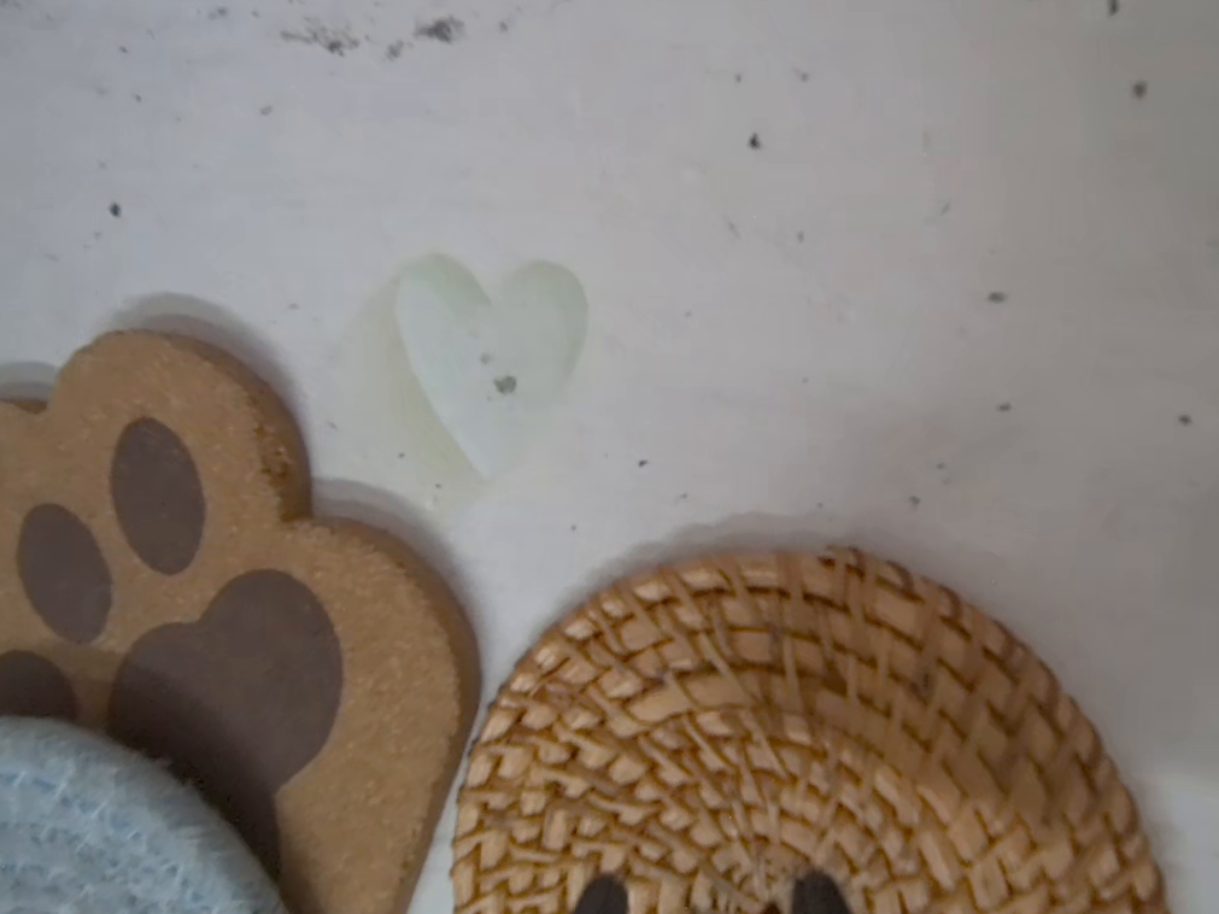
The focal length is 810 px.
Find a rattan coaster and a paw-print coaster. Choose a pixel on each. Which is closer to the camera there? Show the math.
Rattan coaster: pixel (766, 720), depth: about 11.9 cm
Paw-print coaster: pixel (146, 599), depth: about 14.3 cm
Compare the depths: 11.9 < 14.3
Closer to the camera: rattan coaster
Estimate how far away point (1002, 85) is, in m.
0.109
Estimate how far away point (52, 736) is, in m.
0.136
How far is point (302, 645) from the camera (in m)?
0.136
